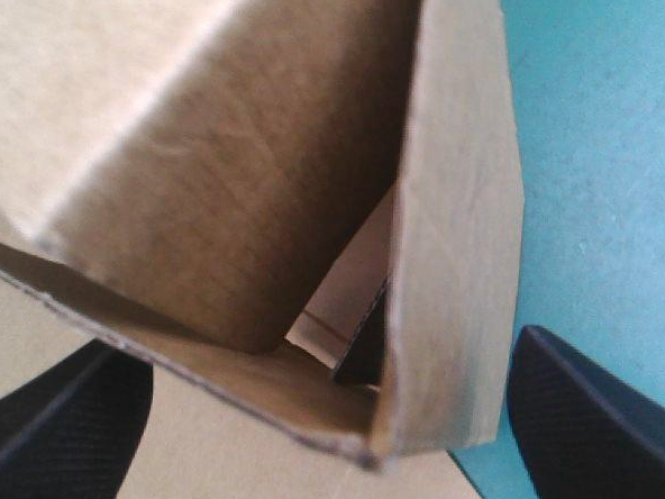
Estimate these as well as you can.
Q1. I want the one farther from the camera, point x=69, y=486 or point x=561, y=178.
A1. point x=561, y=178

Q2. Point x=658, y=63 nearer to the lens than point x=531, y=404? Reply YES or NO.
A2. NO

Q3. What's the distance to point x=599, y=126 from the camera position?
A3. 23.8 cm

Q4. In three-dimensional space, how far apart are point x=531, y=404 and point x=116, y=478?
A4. 8.1 cm

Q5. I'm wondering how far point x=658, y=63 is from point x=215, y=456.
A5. 26.8 cm

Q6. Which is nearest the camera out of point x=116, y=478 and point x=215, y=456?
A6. point x=116, y=478

